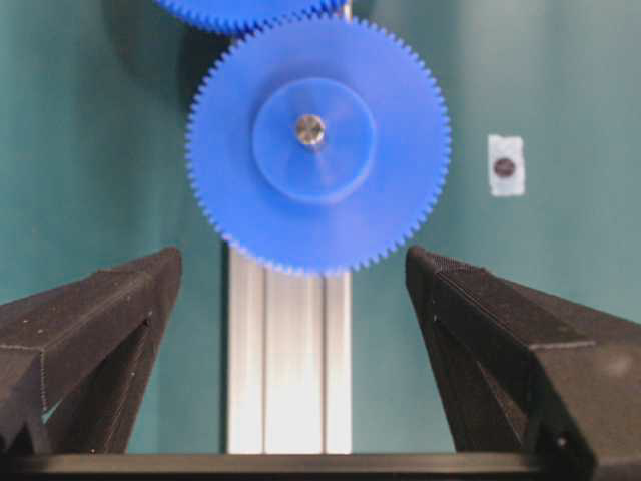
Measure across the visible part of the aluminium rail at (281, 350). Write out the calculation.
Physical span ~ 6.4 cm
Edge pixels: (227, 350), (351, 350)
Apparent span = 351 - 227 = 124 px
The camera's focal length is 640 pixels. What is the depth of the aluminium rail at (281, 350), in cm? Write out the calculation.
Depth = focal length * physical span / apparent span = 640 * 6.4 / 124 = 33.0 cm
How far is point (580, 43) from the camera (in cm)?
34.4
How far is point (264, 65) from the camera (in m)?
0.30
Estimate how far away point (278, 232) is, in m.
0.30
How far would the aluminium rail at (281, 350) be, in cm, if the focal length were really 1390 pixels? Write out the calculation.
Depth = focal length * physical span / apparent span = 1390 * 6.4 / 124 = 71.7 cm
